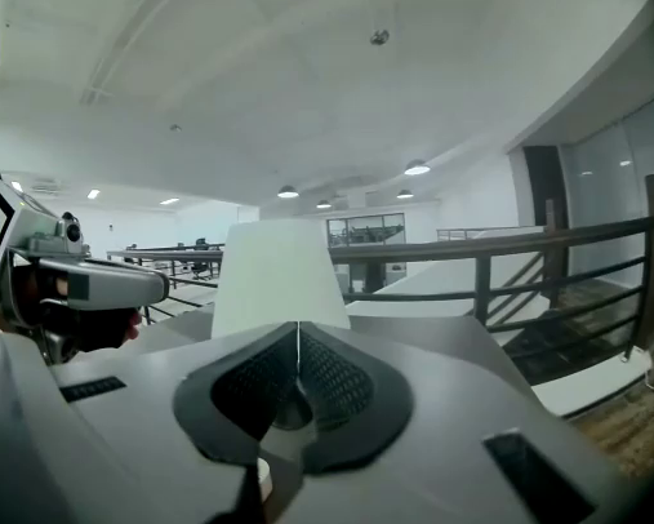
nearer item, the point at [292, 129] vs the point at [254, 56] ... point at [254, 56]
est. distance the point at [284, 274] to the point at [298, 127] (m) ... 4.51
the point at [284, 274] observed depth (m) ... 0.24
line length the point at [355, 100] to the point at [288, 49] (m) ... 1.63
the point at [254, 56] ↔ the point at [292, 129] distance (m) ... 2.02
